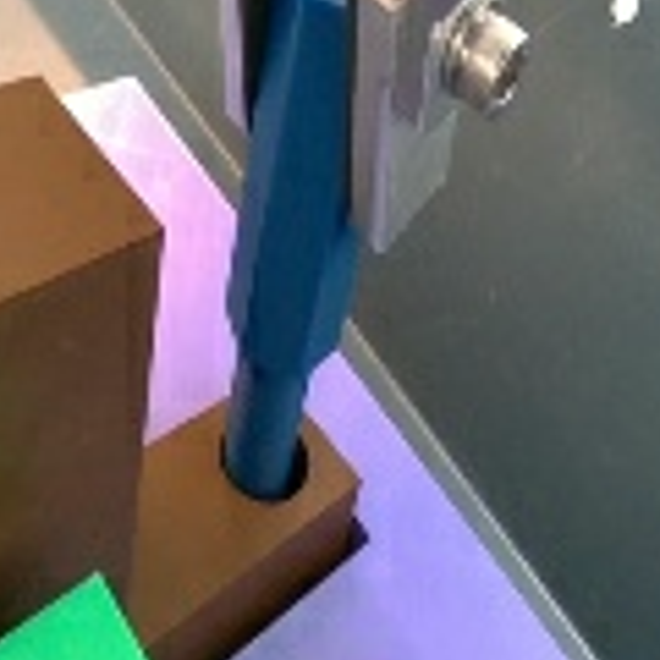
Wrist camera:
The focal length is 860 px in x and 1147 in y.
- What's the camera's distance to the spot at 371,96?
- 126 mm
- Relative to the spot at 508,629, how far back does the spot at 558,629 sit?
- 73 mm
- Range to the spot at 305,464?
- 185 mm
